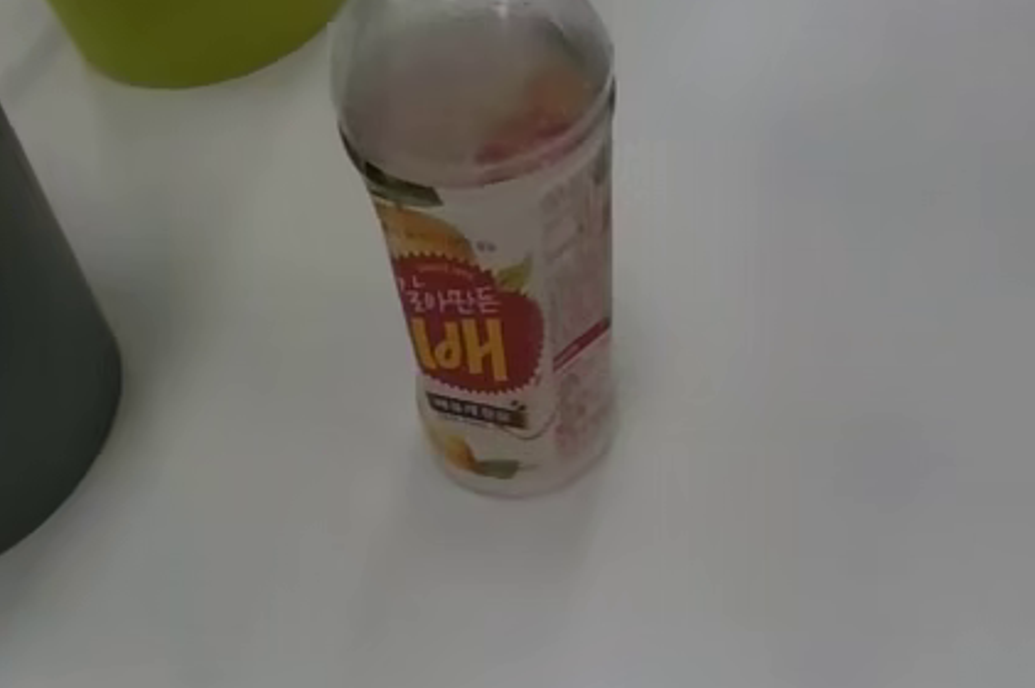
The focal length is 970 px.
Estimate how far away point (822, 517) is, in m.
0.316
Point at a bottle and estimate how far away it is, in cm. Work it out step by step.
Location: (480, 173)
Endpoints: (338, 121), (610, 121)
Size in pixels = 610 - 338 = 272 px
True size ~ 6.3 cm
Depth = focal length * true size / size in pixels = 970 * 6.3 / 272 = 22.5 cm
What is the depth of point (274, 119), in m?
0.465
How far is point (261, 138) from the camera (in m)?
0.459
